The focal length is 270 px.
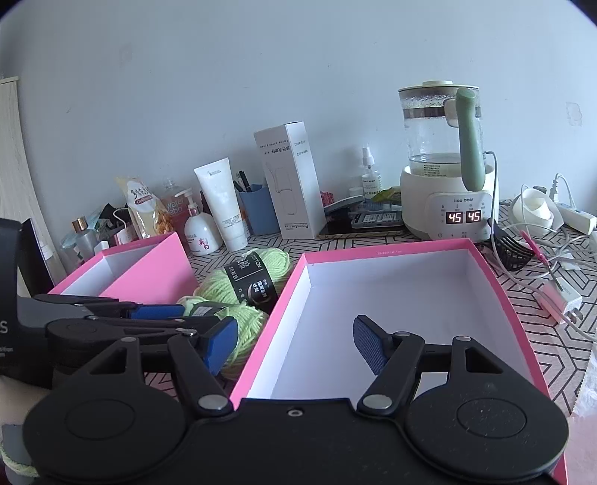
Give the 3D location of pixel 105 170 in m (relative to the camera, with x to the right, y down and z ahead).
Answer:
(-0.593, -0.279, 0.691)

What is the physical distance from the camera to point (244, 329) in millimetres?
226

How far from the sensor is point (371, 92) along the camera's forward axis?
1.520ft

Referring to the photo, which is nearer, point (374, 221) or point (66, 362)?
point (66, 362)

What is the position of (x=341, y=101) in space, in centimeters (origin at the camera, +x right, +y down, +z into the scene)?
(9.3, -31.7, 48.7)

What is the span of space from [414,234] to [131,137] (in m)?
0.743

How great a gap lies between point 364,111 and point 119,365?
0.564 meters

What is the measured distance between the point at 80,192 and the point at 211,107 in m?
0.619

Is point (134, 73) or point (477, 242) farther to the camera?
point (134, 73)

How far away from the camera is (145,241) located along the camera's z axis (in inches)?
15.33

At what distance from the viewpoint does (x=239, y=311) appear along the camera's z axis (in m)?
0.238

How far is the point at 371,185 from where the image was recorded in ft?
1.721

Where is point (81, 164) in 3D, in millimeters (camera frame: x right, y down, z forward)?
(-733, -326, 701)

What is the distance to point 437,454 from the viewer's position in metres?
0.036

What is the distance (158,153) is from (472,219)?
2.331 feet

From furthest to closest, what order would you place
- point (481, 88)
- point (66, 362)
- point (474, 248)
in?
point (481, 88), point (474, 248), point (66, 362)

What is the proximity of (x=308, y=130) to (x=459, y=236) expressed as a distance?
366 millimetres

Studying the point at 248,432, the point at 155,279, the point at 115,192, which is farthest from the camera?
the point at 115,192

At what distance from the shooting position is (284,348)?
25.9 centimetres

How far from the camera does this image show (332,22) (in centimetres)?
40.5

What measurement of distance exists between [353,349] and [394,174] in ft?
1.337

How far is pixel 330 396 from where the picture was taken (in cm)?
21.0

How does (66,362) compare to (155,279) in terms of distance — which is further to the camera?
(155,279)
